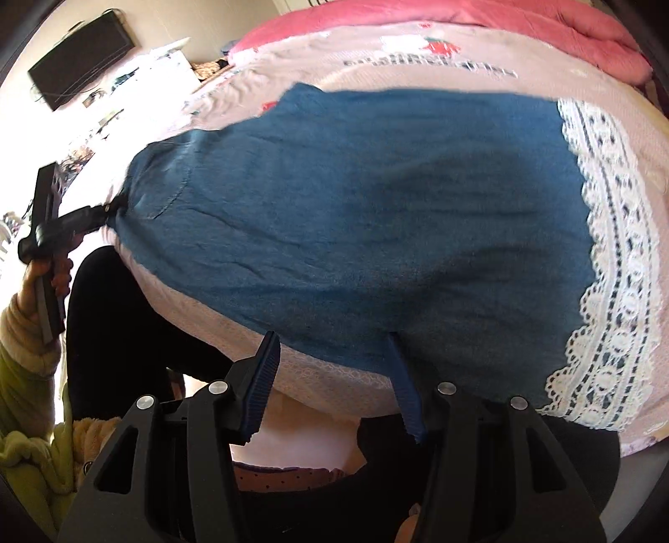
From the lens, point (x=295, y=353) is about 14.1 cm away.
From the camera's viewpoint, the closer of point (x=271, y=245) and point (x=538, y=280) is point (x=538, y=280).
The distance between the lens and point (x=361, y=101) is 16.5 cm.
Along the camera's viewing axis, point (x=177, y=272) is 17.7 cm out.
